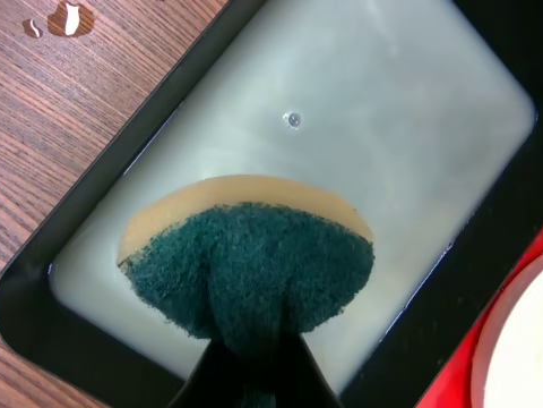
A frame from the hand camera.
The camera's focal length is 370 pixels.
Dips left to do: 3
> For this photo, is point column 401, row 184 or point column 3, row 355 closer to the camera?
point column 3, row 355
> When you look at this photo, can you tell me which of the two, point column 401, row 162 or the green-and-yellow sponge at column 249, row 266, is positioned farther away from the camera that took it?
point column 401, row 162
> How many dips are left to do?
There are 3 dips left to do.
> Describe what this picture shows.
A gripper pinches a sponge with a dark green scouring side and a tan side over a black tray of cloudy liquid on a wood-grain surface, with part of a red object and a round pale object at the right edge.
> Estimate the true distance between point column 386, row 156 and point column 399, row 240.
5.0 centimetres
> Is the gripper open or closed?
Closed on a sponge
